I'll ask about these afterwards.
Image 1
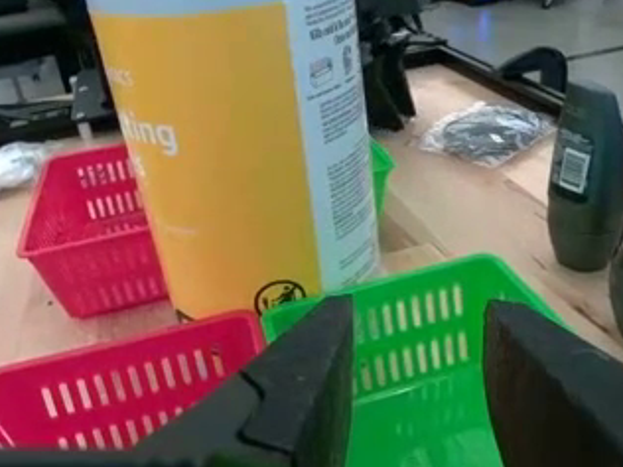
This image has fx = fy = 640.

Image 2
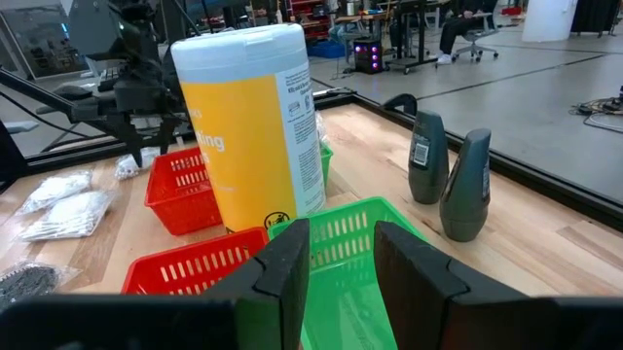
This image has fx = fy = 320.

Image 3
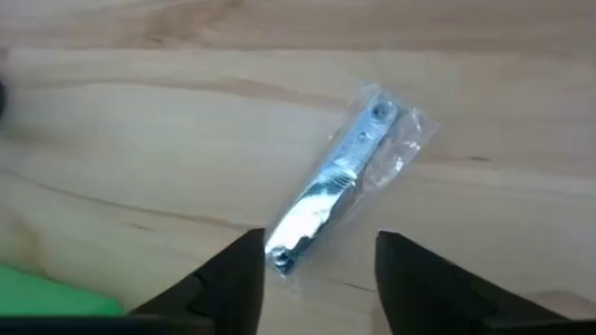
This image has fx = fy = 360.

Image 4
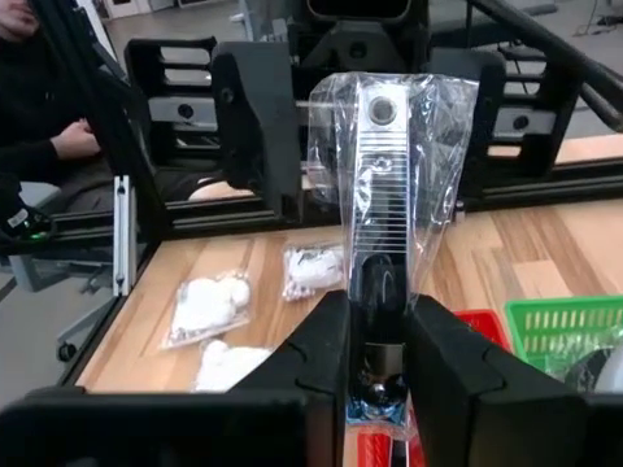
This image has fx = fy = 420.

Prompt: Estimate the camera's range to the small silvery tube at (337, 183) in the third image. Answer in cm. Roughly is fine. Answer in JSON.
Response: {"answer_cm": 15}

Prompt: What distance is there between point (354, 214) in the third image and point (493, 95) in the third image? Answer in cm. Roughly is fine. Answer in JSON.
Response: {"answer_cm": 7}

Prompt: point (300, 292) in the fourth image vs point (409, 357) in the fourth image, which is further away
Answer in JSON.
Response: {"answer": "point (300, 292) in the fourth image"}

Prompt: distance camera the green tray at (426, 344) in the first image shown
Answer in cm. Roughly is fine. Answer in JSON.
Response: {"answer_cm": 30}

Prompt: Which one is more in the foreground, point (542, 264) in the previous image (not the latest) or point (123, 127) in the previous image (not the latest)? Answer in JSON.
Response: {"answer": "point (542, 264) in the previous image (not the latest)"}

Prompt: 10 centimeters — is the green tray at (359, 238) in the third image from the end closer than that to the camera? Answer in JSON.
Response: {"answer": false}

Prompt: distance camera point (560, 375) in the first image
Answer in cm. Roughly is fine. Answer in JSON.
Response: {"answer_cm": 7}

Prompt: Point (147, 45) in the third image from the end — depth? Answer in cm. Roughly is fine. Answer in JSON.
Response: {"answer_cm": 45}

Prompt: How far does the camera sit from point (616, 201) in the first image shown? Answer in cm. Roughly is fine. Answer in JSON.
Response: {"answer_cm": 34}

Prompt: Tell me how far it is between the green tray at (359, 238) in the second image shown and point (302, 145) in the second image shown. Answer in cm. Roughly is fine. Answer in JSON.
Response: {"answer_cm": 11}

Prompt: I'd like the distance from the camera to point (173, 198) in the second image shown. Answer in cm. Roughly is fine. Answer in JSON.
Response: {"answer_cm": 34}

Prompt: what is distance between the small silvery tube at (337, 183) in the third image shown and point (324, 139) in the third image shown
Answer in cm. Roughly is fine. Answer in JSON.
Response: {"answer_cm": 2}

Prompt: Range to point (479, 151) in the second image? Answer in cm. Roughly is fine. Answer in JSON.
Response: {"answer_cm": 27}

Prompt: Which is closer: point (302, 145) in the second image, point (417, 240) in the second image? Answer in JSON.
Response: {"answer": "point (417, 240) in the second image"}

